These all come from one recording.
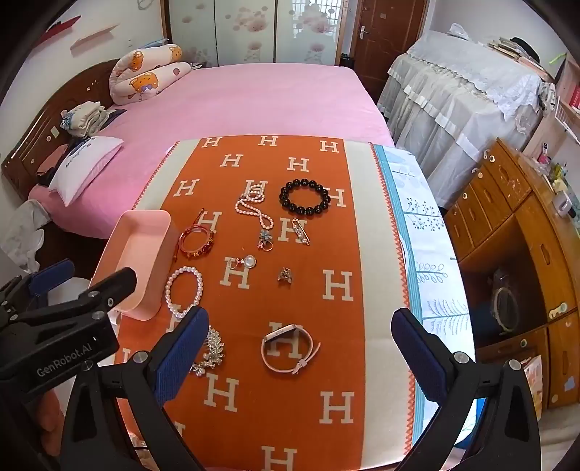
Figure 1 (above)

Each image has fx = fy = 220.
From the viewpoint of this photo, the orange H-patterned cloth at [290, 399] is 23cm away.
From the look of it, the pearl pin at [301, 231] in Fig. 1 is 36cm from the camera.
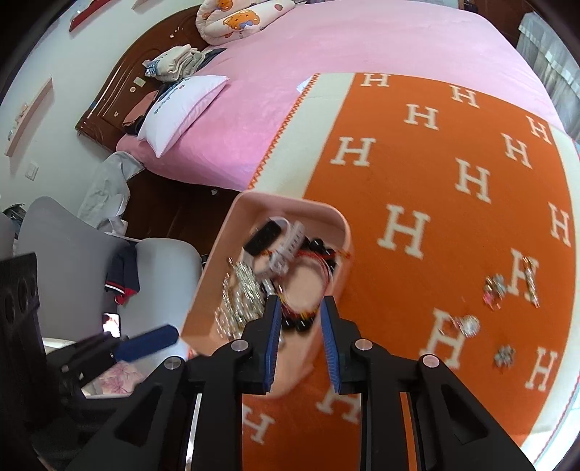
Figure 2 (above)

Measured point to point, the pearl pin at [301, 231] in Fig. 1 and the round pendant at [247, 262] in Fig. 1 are 10cm apart.
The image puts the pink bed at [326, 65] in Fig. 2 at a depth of 52cm.
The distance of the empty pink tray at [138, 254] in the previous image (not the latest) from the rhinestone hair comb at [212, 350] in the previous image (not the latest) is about 23cm.
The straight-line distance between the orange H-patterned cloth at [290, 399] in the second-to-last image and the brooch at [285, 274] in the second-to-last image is 17cm.
